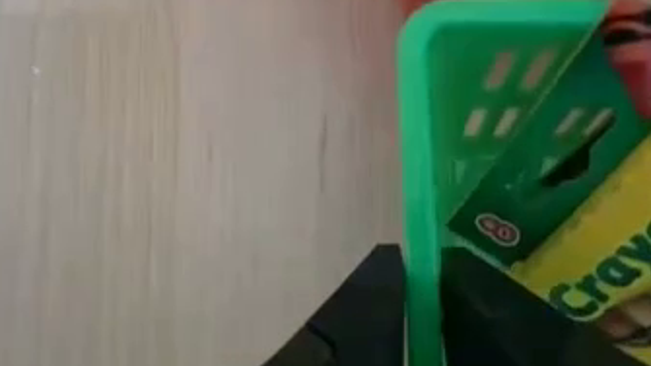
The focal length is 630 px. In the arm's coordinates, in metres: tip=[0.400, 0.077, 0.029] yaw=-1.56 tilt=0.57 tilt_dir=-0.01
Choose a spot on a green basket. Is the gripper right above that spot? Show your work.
Green basket: at (484, 49)
Spot straight below the gripper: (411, 282)
Offset right in the image ≈ 0.010 m
Offset up in the image ≈ 0.039 m
Image right, in the arm's axes = (cos(yaw), sin(yaw)) = (cos(-1.56), sin(-1.56)) = (0.011, -1.000)
Image up, in the arm's axes = (-sin(yaw), cos(yaw)) = (1.000, 0.011)
Move = offset right × image right + offset up × image up = 0.010 × (0.011, -1.000) + 0.039 × (1.000, 0.011) = (0.039, -0.010) m
Target = tip + move = (0.400, 0.077) + (0.039, -0.010) = (0.439, 0.067) m
Distance to move = √(0.039² + (-0.010)²) = 0.040 m
Lined up (within 0.02 m)? 0.040 ≥ 0.02, so no
